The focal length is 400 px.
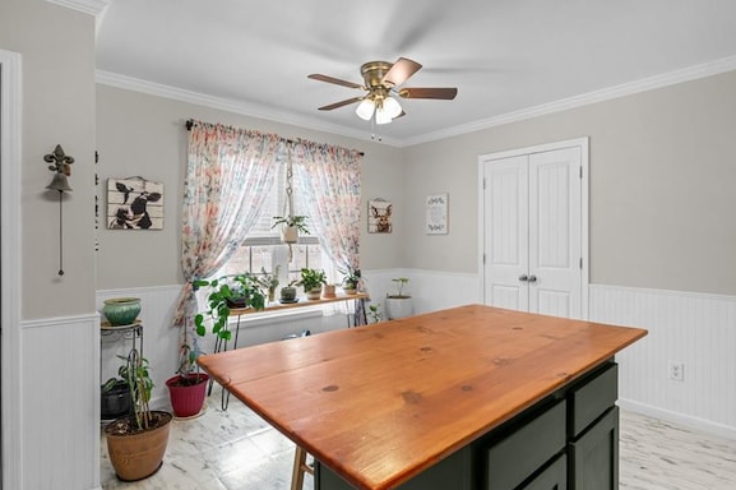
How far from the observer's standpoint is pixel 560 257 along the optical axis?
3567 millimetres

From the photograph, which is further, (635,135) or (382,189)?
(382,189)

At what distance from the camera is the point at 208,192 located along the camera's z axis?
3454 mm

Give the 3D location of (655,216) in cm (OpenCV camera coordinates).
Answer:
(223, -22, 302)

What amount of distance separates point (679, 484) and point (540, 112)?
2.98 m

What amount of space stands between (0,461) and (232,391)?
164 cm

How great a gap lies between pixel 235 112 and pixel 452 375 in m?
3.27

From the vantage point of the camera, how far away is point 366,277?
467 centimetres

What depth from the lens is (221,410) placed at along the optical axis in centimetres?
323

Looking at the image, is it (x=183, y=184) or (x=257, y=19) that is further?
(x=183, y=184)

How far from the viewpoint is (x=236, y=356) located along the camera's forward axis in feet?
4.61

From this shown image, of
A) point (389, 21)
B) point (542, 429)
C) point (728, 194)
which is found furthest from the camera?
point (728, 194)

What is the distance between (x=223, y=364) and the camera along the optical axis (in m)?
1.33

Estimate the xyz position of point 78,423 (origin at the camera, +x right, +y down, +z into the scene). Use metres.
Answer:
(-1.47, 0.91, 2.09)

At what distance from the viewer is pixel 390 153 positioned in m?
4.96

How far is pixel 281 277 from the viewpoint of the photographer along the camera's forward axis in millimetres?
4035

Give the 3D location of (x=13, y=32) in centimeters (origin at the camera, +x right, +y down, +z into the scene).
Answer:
(-166, -100, 193)

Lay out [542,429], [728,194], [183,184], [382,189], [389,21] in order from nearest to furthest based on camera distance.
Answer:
[542,429], [389,21], [728,194], [183,184], [382,189]

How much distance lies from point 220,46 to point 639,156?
3.20 metres

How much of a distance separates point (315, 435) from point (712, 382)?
3242 millimetres

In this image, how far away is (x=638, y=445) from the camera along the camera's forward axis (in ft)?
8.56

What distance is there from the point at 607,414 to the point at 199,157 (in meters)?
3.32

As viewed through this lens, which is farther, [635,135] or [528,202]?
[528,202]
